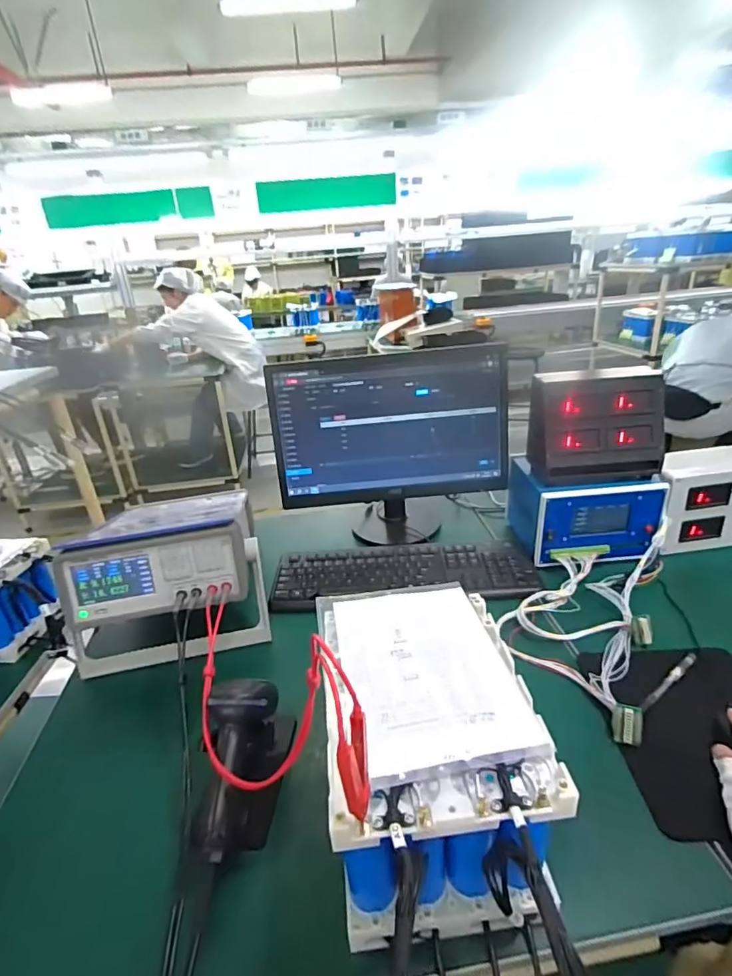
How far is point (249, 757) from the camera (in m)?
0.469
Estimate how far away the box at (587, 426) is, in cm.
81.6
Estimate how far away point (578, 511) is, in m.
0.821
